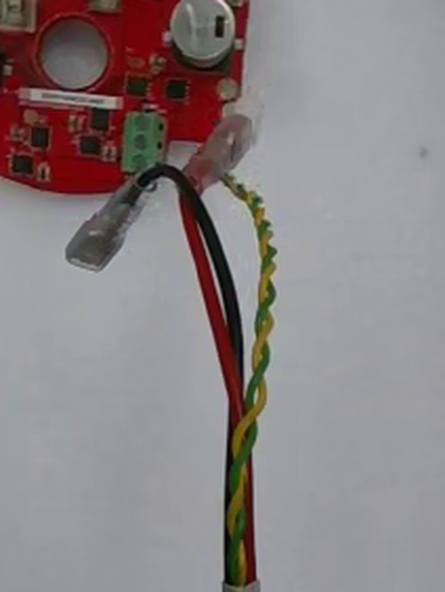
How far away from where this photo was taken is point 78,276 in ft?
0.772

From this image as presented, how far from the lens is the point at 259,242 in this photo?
232mm

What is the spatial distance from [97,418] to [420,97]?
129mm

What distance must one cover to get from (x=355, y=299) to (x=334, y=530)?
67mm

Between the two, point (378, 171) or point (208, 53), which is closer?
point (208, 53)

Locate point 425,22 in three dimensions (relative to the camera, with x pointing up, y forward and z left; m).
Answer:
(0.077, 0.238, -0.057)

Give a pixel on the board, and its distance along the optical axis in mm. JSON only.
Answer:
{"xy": [76, 30], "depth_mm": 231}

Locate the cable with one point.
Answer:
[234,376]

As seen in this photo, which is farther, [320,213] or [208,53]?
[320,213]

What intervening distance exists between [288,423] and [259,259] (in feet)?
0.155

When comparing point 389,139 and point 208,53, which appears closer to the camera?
point 208,53

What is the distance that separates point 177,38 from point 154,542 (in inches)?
5.38

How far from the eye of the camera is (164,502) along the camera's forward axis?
234 mm

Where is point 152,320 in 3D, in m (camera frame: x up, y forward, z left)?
(-0.007, 0.235, 0.020)

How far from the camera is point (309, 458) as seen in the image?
0.770 feet

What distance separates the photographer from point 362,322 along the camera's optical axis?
0.236m

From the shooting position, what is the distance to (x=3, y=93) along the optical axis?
9.08 inches

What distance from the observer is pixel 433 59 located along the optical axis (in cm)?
23.8

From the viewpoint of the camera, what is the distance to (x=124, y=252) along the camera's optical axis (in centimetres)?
23.6
